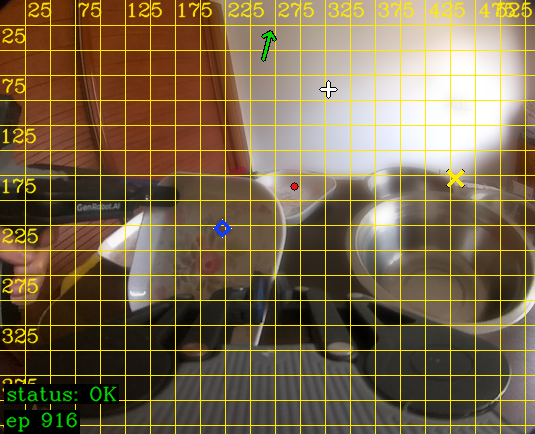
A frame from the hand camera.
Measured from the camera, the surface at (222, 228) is 154 mm away.
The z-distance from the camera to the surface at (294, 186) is 405 mm.
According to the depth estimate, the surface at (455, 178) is 1548 mm from the camera.
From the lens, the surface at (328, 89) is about 1713 mm away.
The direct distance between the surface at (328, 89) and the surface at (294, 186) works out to 1681 mm.
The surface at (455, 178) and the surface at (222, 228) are 2072 mm apart.
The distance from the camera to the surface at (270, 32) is 1625 mm.
